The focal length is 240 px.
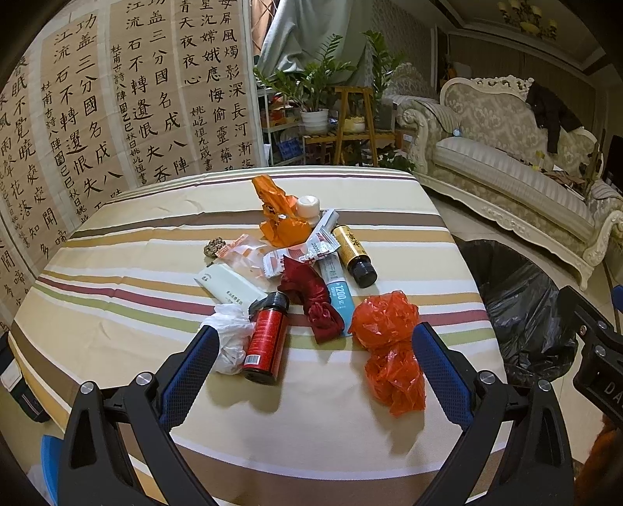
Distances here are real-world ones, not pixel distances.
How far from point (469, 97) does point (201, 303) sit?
228.6cm

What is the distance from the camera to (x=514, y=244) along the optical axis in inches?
45.35

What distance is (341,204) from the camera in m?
0.319

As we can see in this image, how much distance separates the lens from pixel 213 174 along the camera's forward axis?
45.1 centimetres

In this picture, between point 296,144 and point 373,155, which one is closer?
point 373,155

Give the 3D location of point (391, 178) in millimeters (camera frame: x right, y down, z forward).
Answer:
(134, -144, 385)

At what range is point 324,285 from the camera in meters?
0.189

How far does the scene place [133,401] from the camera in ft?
0.161

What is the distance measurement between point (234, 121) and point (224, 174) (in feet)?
2.143

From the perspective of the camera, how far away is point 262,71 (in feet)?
3.093

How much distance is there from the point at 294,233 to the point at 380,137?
1.225m

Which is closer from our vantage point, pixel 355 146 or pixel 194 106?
pixel 194 106

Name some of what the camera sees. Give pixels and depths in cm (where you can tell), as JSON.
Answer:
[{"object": "striped table", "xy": [117, 311], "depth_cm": 19.2}, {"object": "blue tube", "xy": [337, 290], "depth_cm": 19.9}, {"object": "red plastic bag", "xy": [389, 343], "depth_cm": 12.9}, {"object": "gold bottle", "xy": [352, 255], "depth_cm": 21.2}, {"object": "pale flat packet", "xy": [230, 286], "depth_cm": 20.7}, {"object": "black bag", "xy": [518, 311]}]

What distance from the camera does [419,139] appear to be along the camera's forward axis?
4.445 ft

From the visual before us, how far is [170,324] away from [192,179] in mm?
379

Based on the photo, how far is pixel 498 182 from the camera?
1.060m

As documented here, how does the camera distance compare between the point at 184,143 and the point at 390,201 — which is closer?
the point at 390,201

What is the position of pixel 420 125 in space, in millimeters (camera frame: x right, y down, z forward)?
(699, -904, 1284)
